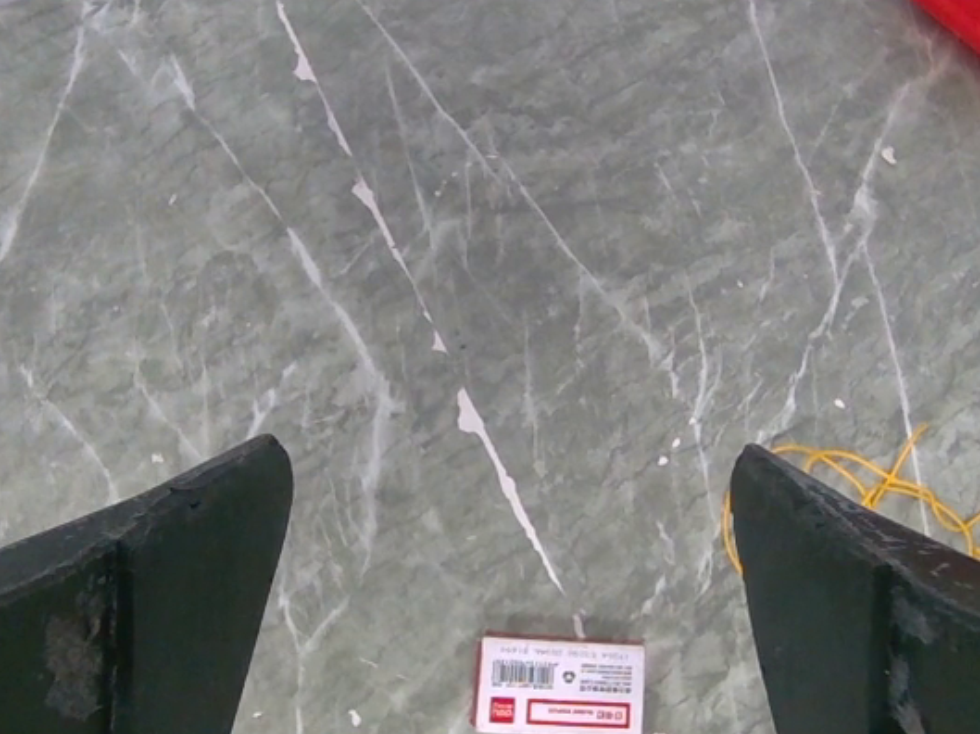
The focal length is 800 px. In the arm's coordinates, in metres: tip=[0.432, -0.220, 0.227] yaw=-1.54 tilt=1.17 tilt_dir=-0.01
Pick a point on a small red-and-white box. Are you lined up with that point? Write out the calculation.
Small red-and-white box: pixel (562, 686)
Where the gripper would land if lowered straight down: (473, 537)
Gap right in the picture ≈ 0.038 m
Gap up in the picture ≈ -0.060 m
Picture right, in the arm's axes = (cos(yaw), sin(yaw)) = (cos(-1.54), sin(-1.54)) = (0.031, -1.000)
Picture up, in the arm's axes = (-sin(yaw), cos(yaw)) = (1.000, 0.031)
Move = gap right · picture right + gap up · picture up = 0.038 · (0.031, -1.000) + (-0.060) · (1.000, 0.031) = (-0.059, -0.040) m
Target = tip + move = (0.432, -0.220) + (-0.059, -0.040) = (0.373, -0.260) m
Distance to move = √((-0.059)² + (-0.040)²) = 0.071 m
Lined up (within 0.02 m)? 0.071 ≥ 0.02, so no
